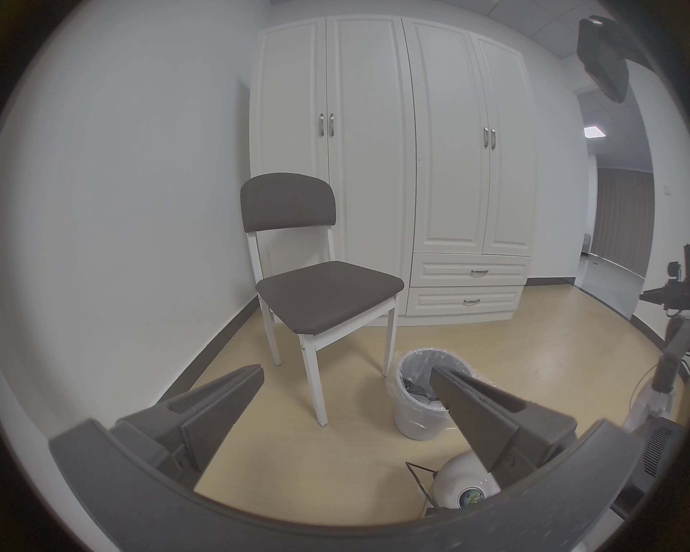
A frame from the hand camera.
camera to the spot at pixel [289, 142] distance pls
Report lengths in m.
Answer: Roughly 0.734 m from the viewpoint.
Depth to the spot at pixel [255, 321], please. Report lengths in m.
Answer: That's 1.116 m.
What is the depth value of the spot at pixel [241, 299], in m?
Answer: 1.097 m or so.
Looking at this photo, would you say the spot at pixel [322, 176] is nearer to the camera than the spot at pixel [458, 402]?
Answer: no
